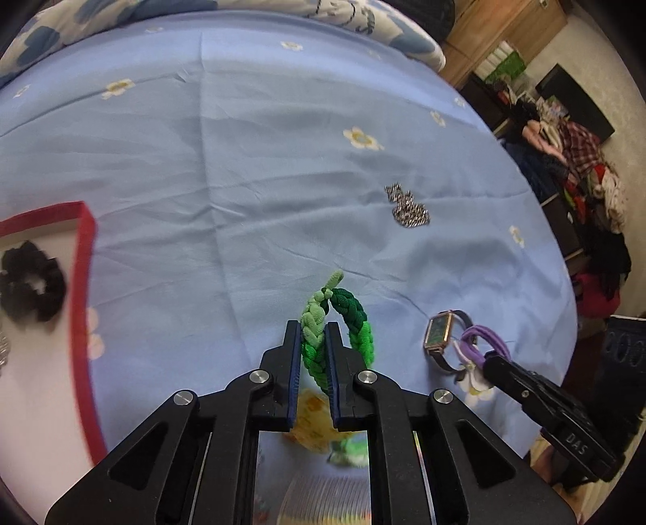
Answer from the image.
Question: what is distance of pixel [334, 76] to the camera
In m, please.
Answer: 0.337 meters.

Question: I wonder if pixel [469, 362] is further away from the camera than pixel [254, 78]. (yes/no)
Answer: No.

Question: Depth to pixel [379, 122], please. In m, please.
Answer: 0.312 meters.

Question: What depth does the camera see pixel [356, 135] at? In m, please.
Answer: 0.273 meters.

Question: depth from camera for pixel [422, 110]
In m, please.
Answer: 0.413 meters.

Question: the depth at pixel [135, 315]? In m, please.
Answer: 0.126 meters.

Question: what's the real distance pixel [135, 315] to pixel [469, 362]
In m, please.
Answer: 0.229 meters.

